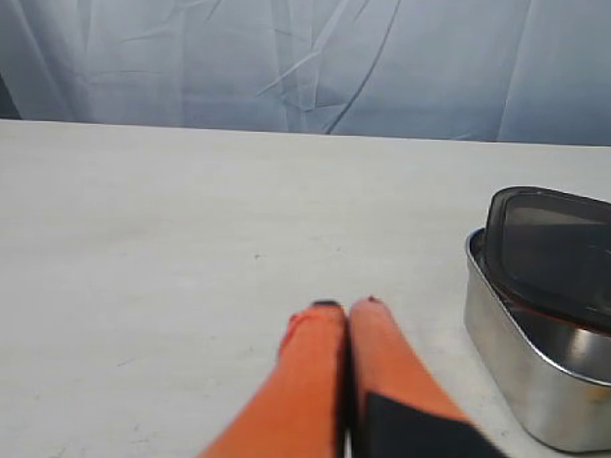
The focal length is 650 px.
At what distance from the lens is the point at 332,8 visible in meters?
0.712

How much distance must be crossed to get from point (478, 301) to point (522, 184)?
29.5 cm

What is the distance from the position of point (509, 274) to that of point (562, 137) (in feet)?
1.794

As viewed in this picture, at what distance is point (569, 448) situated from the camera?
1.173 feet

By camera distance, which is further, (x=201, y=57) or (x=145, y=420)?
(x=201, y=57)

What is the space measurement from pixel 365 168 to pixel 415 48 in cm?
19.0

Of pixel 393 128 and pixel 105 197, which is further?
pixel 393 128

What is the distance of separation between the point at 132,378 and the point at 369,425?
12.91 inches

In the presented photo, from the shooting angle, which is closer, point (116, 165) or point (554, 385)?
point (554, 385)

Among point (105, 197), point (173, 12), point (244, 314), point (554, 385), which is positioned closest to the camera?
point (554, 385)

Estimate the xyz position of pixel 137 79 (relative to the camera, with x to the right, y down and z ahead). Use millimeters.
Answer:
(-184, -165, 723)

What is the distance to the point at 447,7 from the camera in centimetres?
72.7

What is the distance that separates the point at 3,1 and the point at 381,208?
43.4 cm

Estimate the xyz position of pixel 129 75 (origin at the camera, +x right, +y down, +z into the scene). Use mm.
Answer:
(-192, -169, 719)

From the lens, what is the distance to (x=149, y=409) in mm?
368

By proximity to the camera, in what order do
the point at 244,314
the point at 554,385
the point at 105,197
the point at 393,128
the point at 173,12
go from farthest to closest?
the point at 393,128, the point at 173,12, the point at 105,197, the point at 244,314, the point at 554,385

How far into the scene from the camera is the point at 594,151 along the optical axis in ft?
2.478

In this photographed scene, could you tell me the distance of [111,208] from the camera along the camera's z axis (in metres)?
0.544

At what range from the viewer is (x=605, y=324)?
1.058ft

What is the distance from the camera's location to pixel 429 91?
77.7 centimetres

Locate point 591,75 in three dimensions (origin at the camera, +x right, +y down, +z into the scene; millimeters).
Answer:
(354, -190, 787)

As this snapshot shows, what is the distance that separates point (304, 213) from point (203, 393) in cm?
21.8

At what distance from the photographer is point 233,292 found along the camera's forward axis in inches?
18.16
